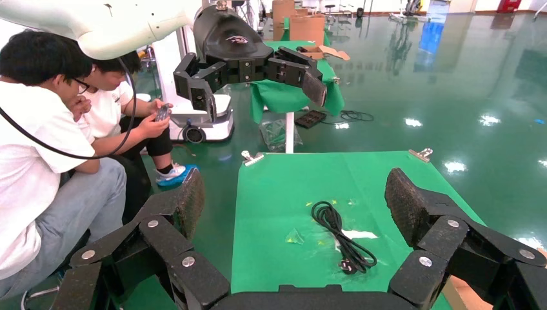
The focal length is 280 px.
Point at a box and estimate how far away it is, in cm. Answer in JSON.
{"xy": [306, 25], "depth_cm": 251.6}
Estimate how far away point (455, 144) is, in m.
2.241
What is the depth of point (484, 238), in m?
0.093
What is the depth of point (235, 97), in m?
3.211
